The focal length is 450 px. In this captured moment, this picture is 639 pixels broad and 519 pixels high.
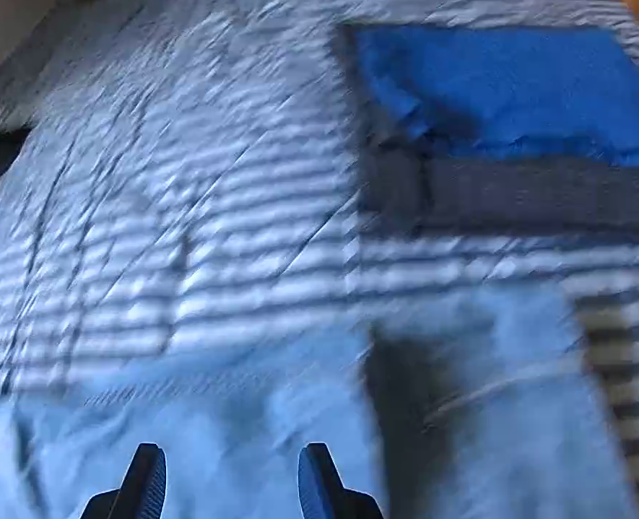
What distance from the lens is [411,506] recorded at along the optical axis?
7.15 inches

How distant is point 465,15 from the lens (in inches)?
17.39

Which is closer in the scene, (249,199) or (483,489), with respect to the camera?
(483,489)

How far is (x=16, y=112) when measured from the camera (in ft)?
2.131

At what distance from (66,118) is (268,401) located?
1.712 ft

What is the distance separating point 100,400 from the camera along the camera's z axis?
25.5 cm

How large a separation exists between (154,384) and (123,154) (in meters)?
0.274

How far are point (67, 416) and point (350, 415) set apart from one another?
193 millimetres

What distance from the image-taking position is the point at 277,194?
330mm

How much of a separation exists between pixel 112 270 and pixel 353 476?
0.248 metres

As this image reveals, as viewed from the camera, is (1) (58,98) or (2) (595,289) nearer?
(2) (595,289)

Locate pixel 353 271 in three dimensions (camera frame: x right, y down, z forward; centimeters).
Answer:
(2.1, 0.7, 27.4)

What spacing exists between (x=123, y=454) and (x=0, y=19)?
4.976 feet

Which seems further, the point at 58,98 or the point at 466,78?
the point at 58,98

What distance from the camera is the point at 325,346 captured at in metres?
0.233

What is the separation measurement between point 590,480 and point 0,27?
5.475 feet

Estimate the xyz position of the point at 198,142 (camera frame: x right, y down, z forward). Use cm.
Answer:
(-10.7, -11.1, 39.5)

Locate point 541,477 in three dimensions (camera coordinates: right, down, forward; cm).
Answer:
(11.0, 9.4, 17.4)

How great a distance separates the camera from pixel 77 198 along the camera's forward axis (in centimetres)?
40.5

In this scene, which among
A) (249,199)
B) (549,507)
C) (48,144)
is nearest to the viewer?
(549,507)

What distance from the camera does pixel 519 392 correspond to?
0.201 meters

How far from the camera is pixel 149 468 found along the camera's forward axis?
91 millimetres

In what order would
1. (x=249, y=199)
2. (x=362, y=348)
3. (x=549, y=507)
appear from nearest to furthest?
(x=549, y=507) < (x=362, y=348) < (x=249, y=199)
